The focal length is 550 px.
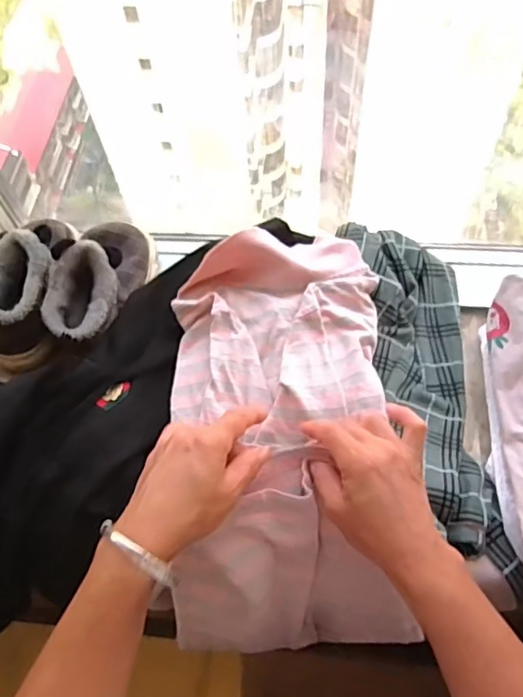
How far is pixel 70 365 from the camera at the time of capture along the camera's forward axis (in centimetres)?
60.2

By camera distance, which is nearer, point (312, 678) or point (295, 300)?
point (295, 300)

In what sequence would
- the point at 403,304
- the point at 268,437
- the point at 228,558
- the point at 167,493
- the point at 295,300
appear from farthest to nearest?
1. the point at 403,304
2. the point at 295,300
3. the point at 268,437
4. the point at 228,558
5. the point at 167,493

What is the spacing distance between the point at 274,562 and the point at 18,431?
298 millimetres

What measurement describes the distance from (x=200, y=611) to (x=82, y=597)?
0.17 m

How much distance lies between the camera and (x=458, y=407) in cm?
59.5

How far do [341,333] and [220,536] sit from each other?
0.764 feet

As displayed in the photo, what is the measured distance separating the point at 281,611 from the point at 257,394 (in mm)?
200

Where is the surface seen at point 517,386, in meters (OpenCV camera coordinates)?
(0.266, 0.040, 0.569)

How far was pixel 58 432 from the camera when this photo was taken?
57.7cm

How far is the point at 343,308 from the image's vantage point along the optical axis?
573mm

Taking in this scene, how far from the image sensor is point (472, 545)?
51.2 cm

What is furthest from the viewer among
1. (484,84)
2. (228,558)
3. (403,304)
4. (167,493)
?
(484,84)

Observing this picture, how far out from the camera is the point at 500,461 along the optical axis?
549 millimetres

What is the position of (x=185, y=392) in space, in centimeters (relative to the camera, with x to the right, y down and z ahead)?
(-7.9, 4.6, 56.7)

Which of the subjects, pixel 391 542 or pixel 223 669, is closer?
pixel 391 542

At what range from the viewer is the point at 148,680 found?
1.33 m

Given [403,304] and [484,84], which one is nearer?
[403,304]

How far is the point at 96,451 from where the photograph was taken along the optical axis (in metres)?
0.56

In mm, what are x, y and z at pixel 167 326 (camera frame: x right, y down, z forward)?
(-110, -25, 642)

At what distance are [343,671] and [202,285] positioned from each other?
122.1 centimetres

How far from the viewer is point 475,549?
514 mm

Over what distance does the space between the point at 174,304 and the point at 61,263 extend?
139mm
